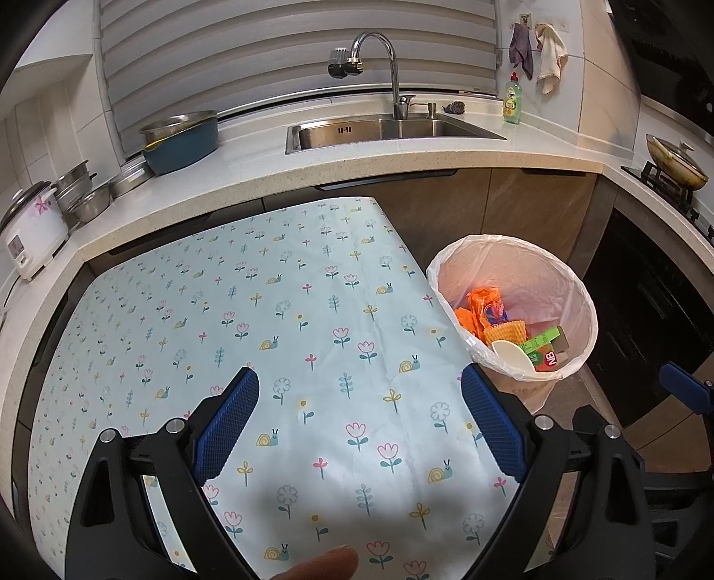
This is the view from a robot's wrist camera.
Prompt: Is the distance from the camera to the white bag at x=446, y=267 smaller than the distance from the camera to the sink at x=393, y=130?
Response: yep

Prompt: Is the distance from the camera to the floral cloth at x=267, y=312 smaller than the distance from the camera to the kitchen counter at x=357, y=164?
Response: yep

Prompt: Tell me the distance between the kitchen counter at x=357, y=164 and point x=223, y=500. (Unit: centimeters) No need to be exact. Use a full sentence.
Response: Measured point to point, the kitchen counter at x=357, y=164 and point x=223, y=500 are 52 centimeters apart.

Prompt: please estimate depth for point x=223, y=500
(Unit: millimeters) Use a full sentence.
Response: The camera is separated from point x=223, y=500 by 149 millimeters.

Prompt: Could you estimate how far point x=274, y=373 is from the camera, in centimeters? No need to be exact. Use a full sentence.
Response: From the viewpoint of this photo, point x=274, y=373 is 24 centimeters away.

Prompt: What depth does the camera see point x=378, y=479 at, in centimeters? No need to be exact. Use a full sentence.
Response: Relative to the camera, point x=378, y=479 sits at a depth of 16 centimeters.

